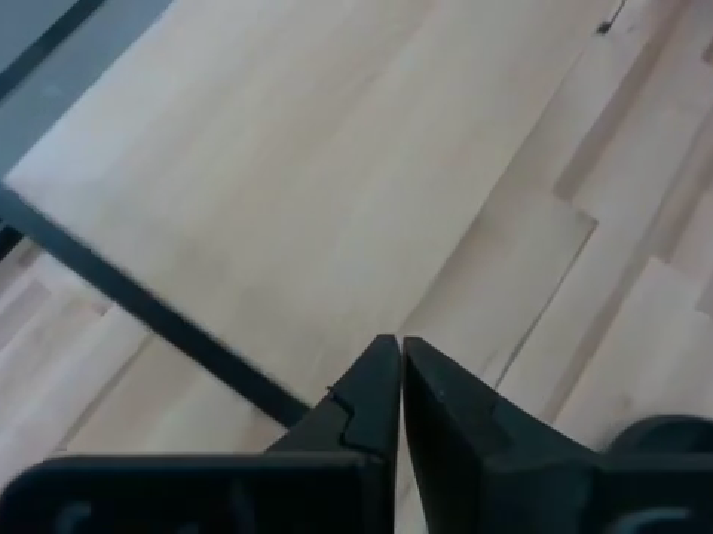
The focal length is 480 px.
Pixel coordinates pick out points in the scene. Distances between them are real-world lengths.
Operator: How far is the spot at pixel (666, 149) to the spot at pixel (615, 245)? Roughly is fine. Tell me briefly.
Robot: roughly 10 centimetres
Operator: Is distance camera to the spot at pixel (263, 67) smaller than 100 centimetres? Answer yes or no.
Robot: yes
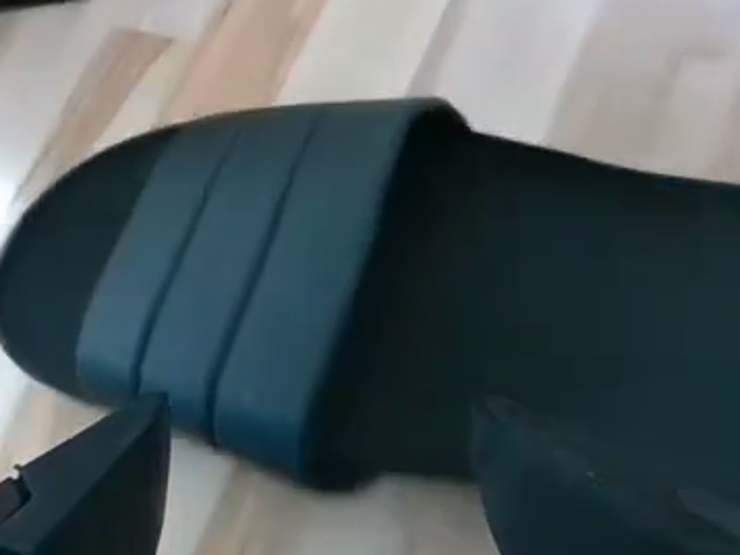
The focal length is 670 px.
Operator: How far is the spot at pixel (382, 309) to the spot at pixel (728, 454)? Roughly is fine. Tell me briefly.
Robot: roughly 9 centimetres
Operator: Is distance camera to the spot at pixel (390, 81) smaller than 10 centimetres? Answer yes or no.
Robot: no
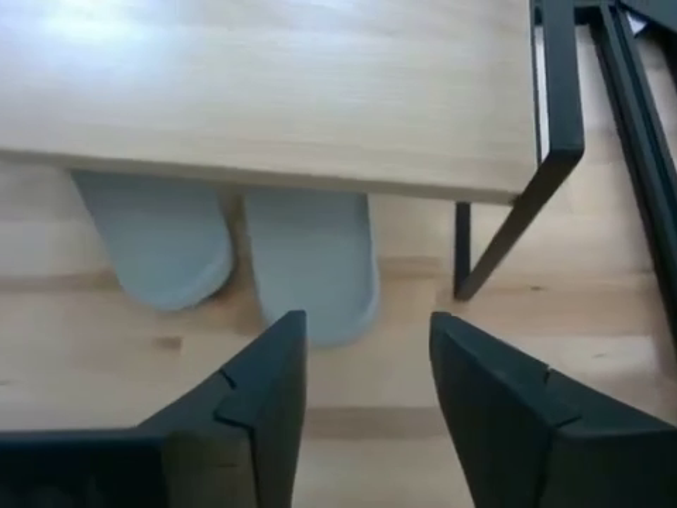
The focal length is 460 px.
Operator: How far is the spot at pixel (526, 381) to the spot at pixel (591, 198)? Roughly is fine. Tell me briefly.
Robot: roughly 31 centimetres
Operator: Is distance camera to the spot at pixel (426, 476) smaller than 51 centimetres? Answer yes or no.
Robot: yes
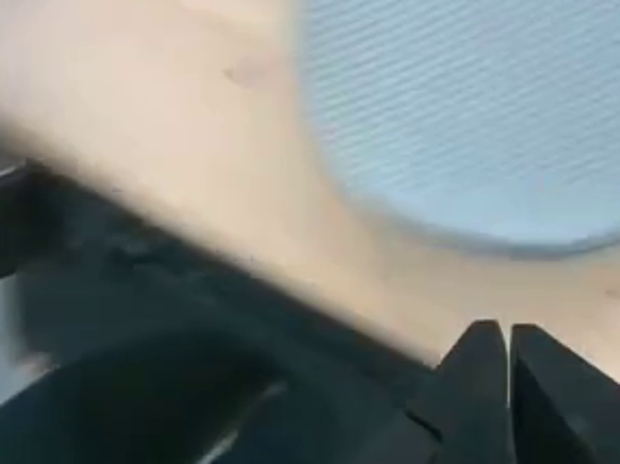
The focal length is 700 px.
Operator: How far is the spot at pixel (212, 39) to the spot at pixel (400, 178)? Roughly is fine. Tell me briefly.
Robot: roughly 5 centimetres
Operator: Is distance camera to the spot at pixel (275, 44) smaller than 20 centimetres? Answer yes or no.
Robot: yes
